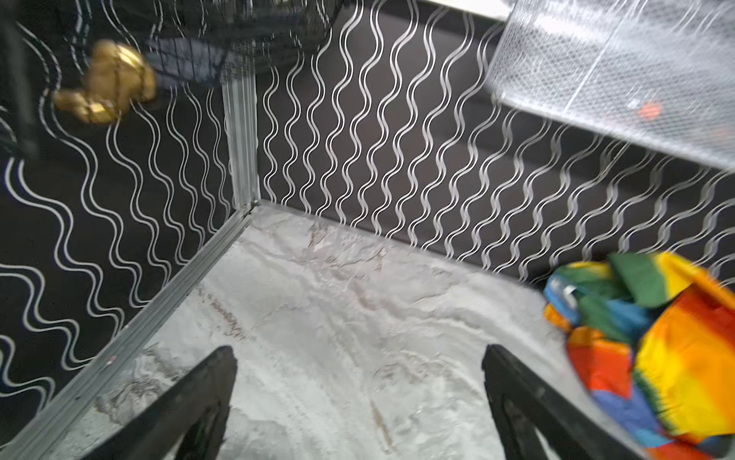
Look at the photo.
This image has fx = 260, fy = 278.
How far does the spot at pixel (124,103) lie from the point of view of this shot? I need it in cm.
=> 13.8 cm
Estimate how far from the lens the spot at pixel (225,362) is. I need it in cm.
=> 9.1 cm
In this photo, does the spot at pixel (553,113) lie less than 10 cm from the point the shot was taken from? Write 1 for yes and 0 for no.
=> 0
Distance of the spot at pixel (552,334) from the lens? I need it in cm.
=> 44.6 cm
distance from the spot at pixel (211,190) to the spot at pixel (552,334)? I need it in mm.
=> 649 mm
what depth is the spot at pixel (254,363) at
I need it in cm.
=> 31.2 cm
